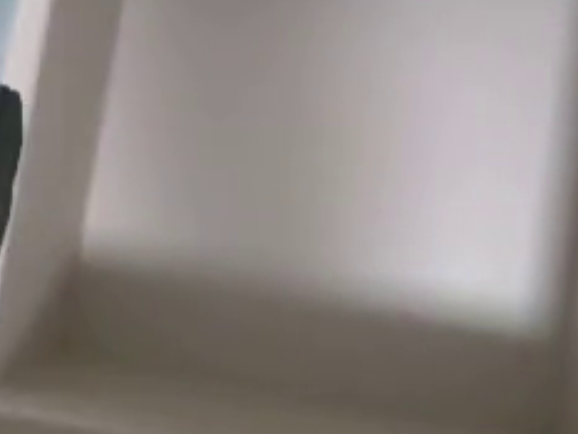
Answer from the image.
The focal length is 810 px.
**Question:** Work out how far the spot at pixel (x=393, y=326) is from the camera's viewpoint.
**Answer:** Roughly 53.1 cm.

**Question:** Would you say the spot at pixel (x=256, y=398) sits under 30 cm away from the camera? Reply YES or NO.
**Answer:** NO.

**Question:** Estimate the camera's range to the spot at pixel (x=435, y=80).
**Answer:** Around 53.1 cm.

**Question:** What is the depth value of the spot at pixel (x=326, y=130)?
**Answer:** Somewhere near 53.5 cm.

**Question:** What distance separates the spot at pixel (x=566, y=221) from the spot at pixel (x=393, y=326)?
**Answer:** It's about 13.1 cm.

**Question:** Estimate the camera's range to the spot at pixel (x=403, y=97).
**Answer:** Its depth is about 53.2 cm.

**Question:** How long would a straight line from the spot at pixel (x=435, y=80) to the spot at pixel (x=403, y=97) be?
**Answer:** roughly 2.4 cm

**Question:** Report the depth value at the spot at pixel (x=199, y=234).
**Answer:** It's roughly 53.4 cm from the lens.

